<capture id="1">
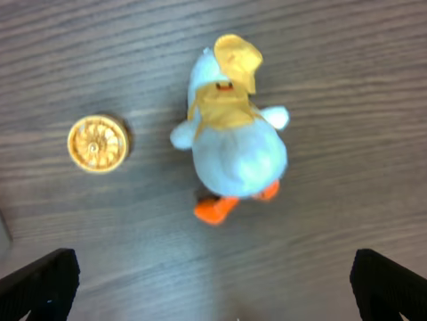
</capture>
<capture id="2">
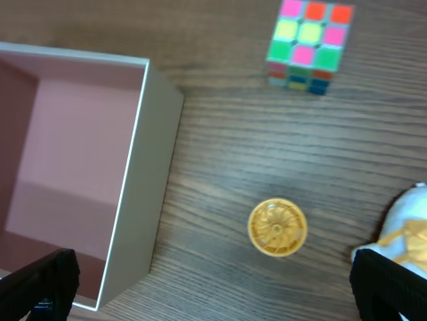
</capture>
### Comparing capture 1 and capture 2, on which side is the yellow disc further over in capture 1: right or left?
left

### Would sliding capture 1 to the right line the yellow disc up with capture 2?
yes

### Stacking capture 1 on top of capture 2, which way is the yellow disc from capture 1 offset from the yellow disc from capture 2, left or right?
left

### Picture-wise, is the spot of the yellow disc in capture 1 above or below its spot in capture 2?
above

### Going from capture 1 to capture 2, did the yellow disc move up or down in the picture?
down

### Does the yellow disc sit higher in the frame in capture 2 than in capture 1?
no

